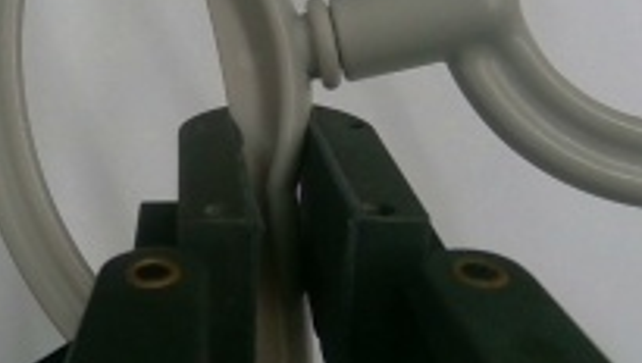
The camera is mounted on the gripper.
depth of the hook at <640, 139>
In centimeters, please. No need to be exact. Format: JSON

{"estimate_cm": 9}

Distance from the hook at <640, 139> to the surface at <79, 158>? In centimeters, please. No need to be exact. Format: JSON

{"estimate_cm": 18}

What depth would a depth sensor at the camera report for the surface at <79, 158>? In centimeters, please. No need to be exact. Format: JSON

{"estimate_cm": 23}

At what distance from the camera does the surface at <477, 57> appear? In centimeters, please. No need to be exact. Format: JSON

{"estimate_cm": 9}

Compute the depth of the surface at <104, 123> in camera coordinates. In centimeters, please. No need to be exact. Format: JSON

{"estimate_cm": 23}

